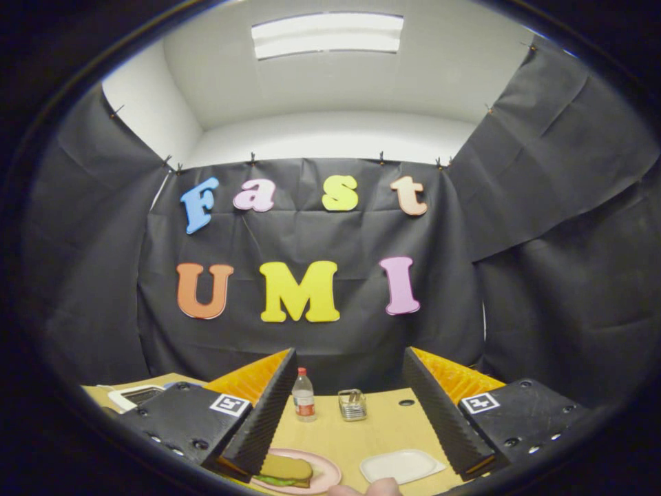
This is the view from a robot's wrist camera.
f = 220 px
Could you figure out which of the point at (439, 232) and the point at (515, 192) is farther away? the point at (439, 232)
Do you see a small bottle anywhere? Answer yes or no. yes
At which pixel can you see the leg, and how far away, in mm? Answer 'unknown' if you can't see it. unknown
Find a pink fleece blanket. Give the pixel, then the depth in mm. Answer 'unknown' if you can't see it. unknown
